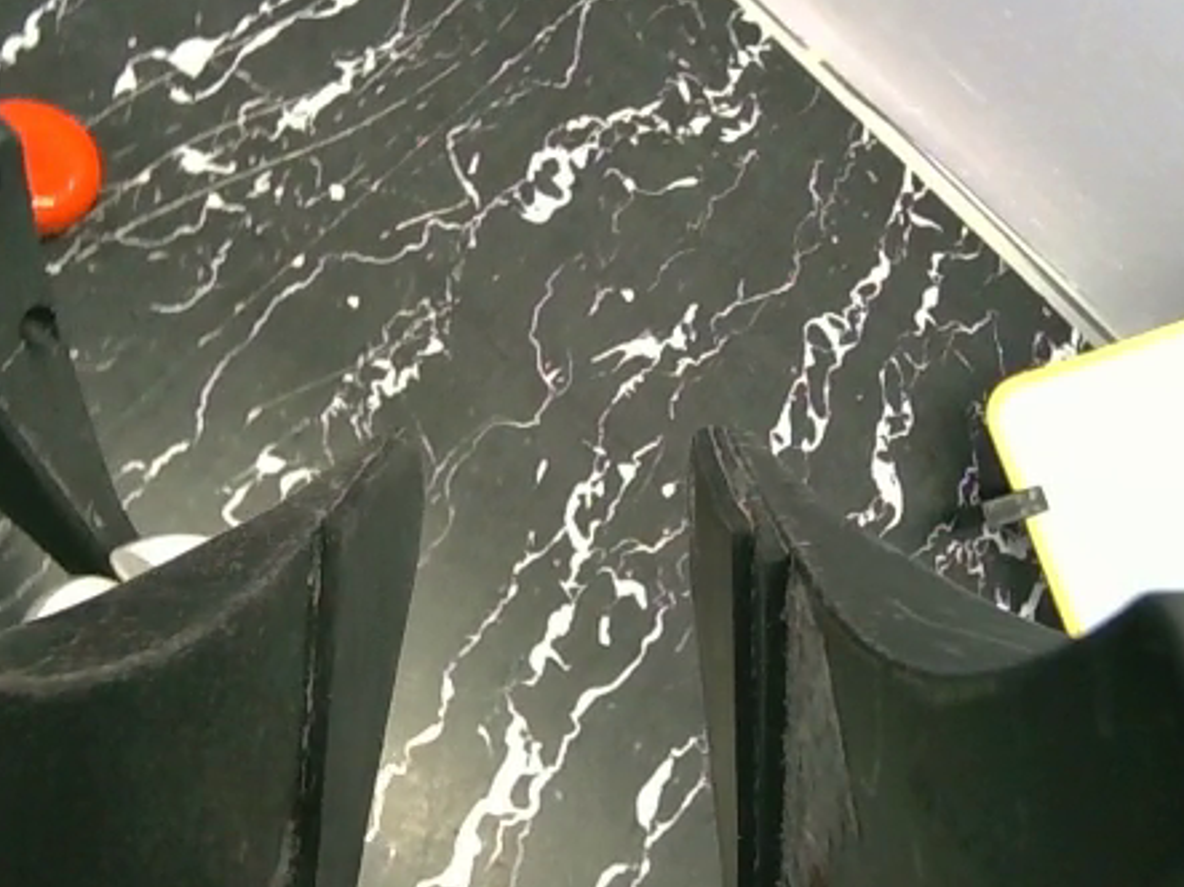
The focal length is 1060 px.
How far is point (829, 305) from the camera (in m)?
0.54
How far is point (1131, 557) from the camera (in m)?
0.50
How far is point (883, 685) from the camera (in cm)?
6.2
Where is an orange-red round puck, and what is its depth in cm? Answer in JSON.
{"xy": [60, 150], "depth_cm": 37.0}
